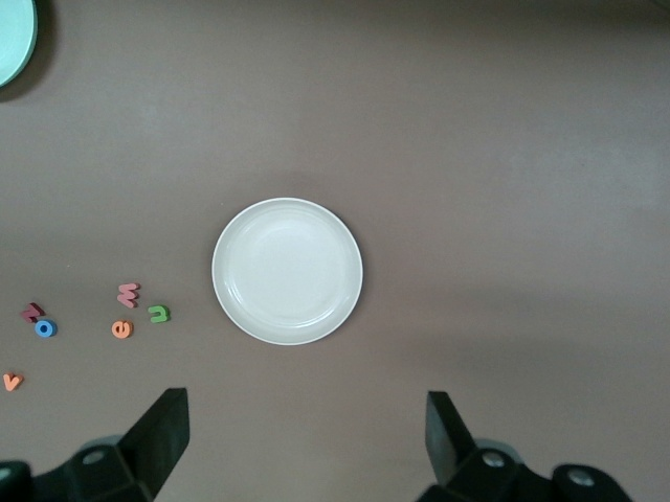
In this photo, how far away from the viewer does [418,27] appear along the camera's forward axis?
50.8 cm

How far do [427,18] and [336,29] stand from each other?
115mm

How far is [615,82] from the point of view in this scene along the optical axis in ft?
1.677

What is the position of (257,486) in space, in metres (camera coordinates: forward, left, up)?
(0.612, 0.123, -0.357)

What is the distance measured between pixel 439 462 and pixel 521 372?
509 mm

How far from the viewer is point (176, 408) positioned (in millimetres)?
138

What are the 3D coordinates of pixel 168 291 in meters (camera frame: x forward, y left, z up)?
(0.569, 0.239, -0.055)

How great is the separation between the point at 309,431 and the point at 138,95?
0.524m

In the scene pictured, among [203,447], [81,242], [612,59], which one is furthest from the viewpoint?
[203,447]

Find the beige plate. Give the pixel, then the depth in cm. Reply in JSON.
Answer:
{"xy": [288, 270], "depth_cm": 55.3}

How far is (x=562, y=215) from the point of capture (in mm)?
538

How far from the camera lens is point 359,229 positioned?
54.8 cm

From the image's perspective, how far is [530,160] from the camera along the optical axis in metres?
0.528

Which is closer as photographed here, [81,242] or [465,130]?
[465,130]

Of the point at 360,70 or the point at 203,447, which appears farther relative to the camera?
the point at 203,447

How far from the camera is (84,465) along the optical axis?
0.101m

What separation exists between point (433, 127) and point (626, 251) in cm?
31.1

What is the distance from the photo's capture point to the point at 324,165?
0.537 meters
